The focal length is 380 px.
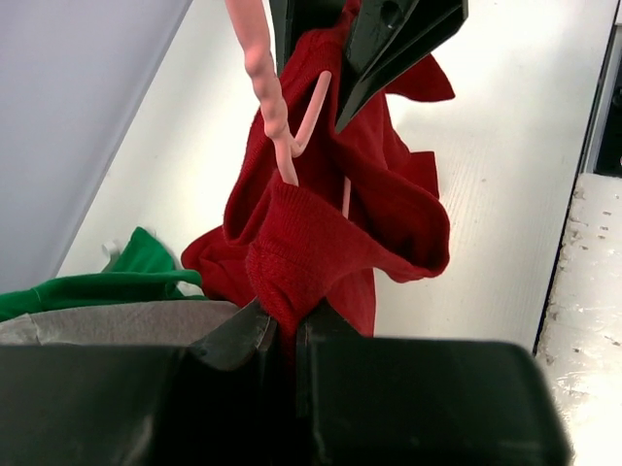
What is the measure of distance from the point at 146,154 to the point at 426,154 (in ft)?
1.534

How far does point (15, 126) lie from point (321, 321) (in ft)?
2.187

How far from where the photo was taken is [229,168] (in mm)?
592

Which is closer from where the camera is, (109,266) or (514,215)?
(514,215)

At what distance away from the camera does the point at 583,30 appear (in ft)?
1.578

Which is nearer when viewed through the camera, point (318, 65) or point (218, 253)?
point (318, 65)

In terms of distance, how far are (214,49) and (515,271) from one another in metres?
0.609

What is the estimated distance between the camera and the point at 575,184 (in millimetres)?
433

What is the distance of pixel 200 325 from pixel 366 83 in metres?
0.320

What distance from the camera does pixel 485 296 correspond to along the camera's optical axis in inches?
16.86

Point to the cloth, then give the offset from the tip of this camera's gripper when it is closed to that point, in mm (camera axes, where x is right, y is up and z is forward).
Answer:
(331, 233), offset (13, 19, -35)

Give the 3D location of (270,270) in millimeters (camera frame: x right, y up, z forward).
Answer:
(-10, -8, 101)

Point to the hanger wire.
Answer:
(266,97)

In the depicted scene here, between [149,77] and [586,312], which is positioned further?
[149,77]

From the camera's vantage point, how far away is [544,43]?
0.492m

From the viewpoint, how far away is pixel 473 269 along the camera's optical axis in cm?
44.1

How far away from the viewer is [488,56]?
20.16 inches

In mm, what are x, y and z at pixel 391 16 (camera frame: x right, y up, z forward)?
(29, 77, 130)

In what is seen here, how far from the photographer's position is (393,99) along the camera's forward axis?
0.538 m
